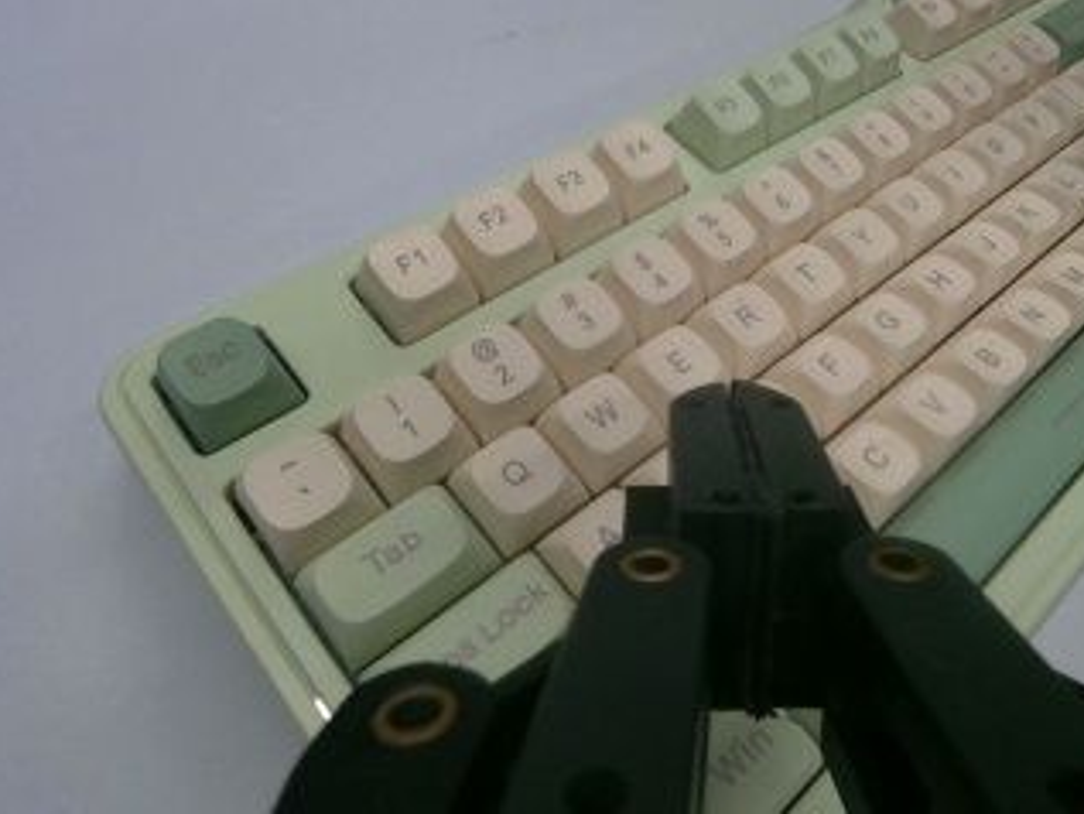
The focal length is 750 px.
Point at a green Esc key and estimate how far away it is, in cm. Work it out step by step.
Pixel: (230, 388)
Edge pixels: (195, 325), (253, 430)
Size in pixels = √((253 - 195)² + (430 - 325)²) = 120 px
Actual size ≈ 2.0 cm
Depth = focal length · actual size / size in pixels = 750 · 2.0 / 120 = 12.5 cm
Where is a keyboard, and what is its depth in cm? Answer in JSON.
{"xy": [883, 230], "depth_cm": 16.9}
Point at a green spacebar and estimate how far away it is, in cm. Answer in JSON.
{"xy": [979, 504], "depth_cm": 13.5}
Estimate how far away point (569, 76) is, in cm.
24.3
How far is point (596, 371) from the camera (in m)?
0.142
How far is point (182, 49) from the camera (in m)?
0.232
